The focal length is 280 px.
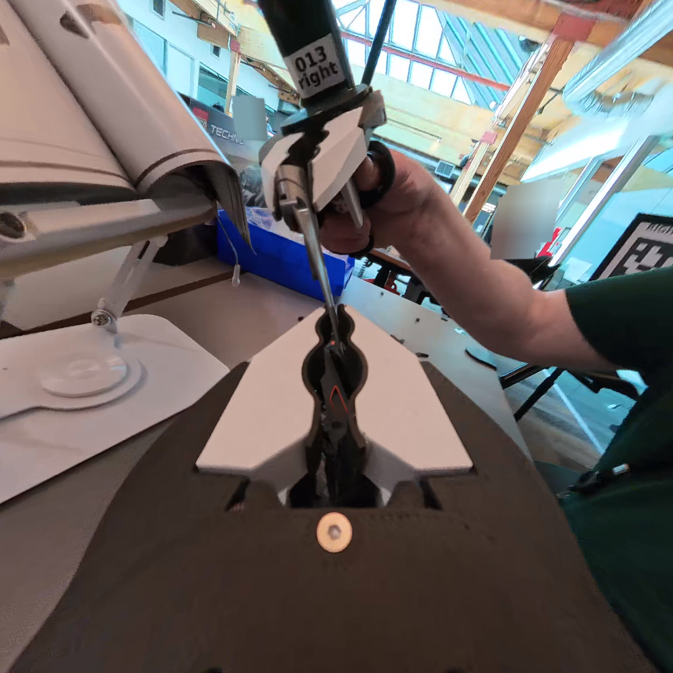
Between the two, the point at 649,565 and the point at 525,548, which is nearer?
the point at 525,548

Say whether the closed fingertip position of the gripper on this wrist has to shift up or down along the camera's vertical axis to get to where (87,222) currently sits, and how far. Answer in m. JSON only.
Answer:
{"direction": "up", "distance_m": 0.042}

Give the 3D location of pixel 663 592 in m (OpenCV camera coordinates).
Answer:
(0.287, 0.226, 0.249)

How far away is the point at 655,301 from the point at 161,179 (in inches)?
18.67

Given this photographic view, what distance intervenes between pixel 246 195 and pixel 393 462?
734 millimetres

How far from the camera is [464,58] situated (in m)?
4.403

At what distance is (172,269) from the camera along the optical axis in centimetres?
50.8

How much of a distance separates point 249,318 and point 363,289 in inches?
16.25

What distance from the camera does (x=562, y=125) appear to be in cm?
492.2

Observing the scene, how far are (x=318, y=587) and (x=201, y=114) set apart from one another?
0.580 metres

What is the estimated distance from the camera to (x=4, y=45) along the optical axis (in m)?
0.123

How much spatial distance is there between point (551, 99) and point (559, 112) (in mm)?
549

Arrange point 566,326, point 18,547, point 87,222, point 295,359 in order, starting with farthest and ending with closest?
point 566,326
point 18,547
point 87,222
point 295,359

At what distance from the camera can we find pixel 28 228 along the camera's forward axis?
11.7 centimetres

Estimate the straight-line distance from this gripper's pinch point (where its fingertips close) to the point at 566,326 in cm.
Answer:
34.3

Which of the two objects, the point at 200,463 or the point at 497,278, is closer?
the point at 200,463

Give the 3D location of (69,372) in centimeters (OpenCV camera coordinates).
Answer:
(-24.0, 3.2, 25.4)

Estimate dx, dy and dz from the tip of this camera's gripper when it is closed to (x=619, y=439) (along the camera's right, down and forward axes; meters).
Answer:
(0.349, 0.143, 0.197)

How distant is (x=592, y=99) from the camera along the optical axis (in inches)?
131.63

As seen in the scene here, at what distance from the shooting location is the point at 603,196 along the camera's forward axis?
3.307m

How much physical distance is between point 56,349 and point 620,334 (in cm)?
59.6

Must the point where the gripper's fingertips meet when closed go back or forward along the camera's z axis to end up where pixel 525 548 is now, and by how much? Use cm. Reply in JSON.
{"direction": "back", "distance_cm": 10.1}

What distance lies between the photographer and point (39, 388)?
0.236 meters

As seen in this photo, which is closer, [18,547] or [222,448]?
[222,448]

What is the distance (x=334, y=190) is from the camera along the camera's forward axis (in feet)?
0.487

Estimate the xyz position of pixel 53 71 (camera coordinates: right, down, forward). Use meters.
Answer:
(-0.153, -0.143, 0.153)

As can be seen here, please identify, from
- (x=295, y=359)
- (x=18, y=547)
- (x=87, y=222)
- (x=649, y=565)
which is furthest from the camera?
(x=649, y=565)
